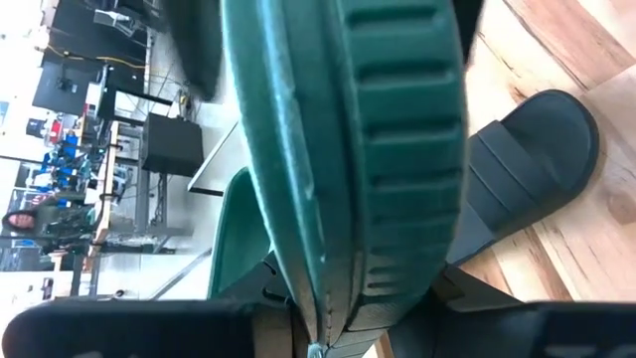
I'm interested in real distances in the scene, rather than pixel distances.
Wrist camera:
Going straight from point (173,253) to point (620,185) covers 4.35 m.
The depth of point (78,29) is 4.02 m.
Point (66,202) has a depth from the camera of 3.40 m.
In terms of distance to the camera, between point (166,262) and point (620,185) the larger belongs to point (166,262).
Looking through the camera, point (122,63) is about 4.00 m away.
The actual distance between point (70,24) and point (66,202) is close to 2.31 m.
